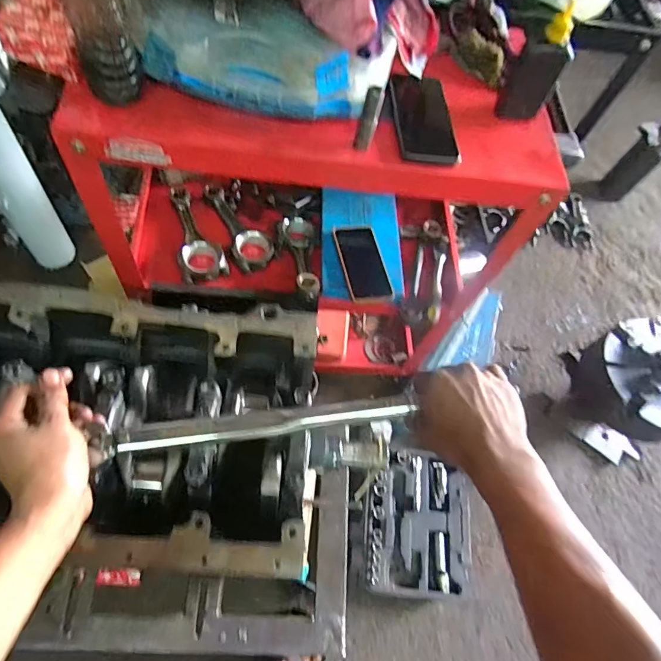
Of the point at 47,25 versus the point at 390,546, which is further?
the point at 390,546

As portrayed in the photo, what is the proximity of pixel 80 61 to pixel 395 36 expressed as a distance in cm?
37.4

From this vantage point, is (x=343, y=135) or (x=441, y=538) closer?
(x=343, y=135)

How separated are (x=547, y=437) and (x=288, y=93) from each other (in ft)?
3.653

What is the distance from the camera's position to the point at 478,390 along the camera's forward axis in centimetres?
37.9

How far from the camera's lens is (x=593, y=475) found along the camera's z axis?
1.183 m

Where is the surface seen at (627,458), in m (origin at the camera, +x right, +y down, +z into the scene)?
(0.839, 0.370, 1.244)

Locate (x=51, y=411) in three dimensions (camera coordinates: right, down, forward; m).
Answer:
(-0.228, 0.067, 0.346)

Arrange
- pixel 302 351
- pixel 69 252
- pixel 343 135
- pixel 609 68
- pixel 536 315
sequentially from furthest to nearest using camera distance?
pixel 536 315, pixel 69 252, pixel 609 68, pixel 343 135, pixel 302 351

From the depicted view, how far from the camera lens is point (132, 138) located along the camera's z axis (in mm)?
527

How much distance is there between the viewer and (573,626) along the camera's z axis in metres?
0.248

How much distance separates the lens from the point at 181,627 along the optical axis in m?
0.609

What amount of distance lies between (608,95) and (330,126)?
0.689 metres

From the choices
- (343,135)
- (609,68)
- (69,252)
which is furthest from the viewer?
(69,252)

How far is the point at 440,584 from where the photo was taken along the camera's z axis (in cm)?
94.6

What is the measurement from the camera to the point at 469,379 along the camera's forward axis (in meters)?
0.386

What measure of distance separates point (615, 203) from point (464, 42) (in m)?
1.434

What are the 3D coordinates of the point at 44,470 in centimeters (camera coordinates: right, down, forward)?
(-21.2, 10.4, 30.9)

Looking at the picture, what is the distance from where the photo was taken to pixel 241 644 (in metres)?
0.612

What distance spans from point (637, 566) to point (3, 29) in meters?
1.604

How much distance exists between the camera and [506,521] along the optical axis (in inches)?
12.09

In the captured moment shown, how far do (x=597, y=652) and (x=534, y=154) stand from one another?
58.7cm

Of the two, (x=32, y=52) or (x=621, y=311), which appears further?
(x=621, y=311)
